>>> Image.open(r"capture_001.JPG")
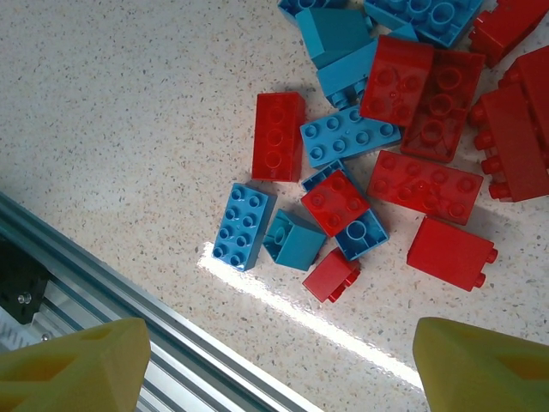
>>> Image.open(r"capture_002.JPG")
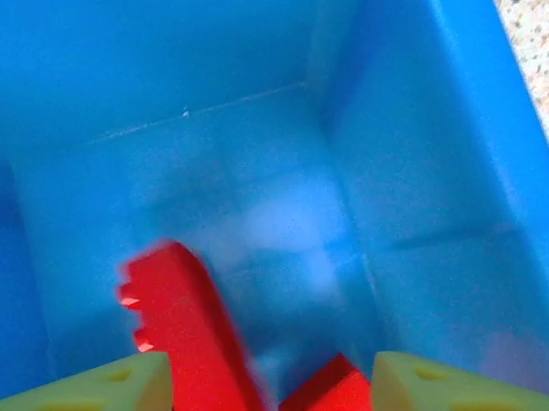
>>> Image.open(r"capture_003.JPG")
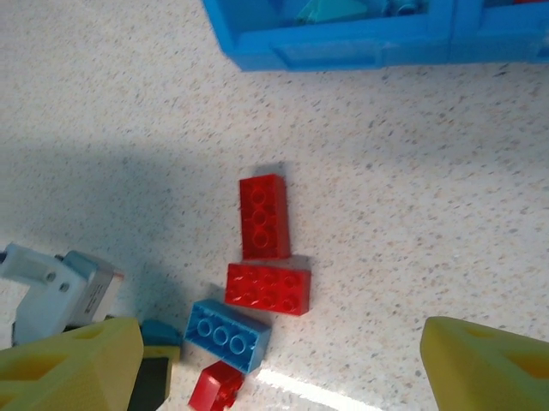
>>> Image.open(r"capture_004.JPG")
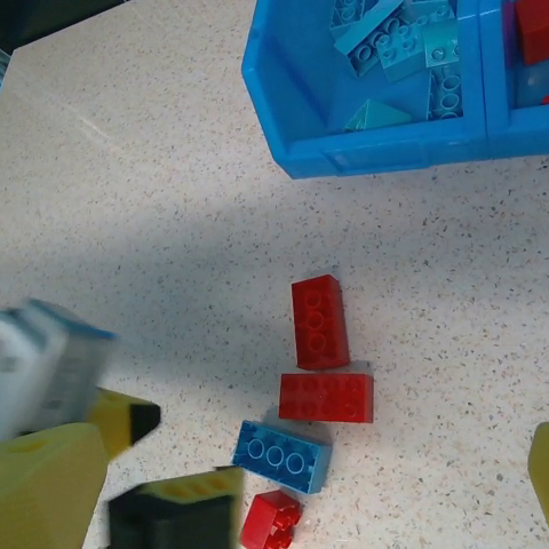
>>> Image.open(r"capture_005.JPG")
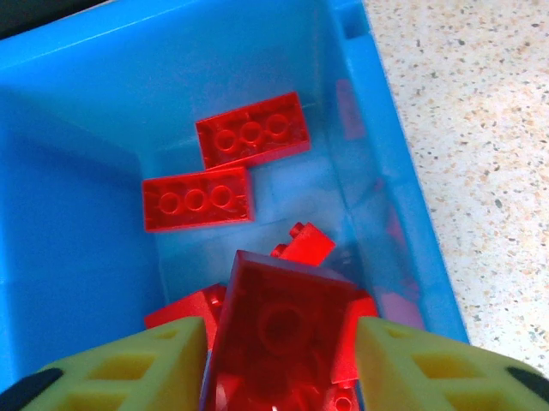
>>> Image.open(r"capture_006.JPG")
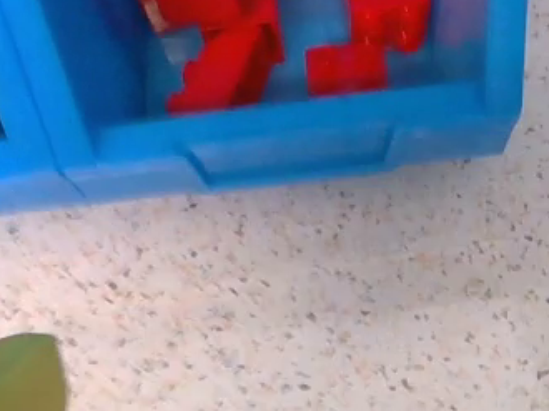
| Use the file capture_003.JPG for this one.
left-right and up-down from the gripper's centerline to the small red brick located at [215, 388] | Left 4.6 cm, down 15.4 cm. |
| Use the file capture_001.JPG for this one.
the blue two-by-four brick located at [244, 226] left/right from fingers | Left 2.6 cm. |
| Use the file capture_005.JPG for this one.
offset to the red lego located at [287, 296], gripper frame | Right 0.2 cm, up 0.9 cm, forward 0.5 cm. |
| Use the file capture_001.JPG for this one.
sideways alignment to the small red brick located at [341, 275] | Right 4.1 cm. |
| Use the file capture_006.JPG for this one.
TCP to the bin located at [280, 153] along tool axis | 13.0 cm. |
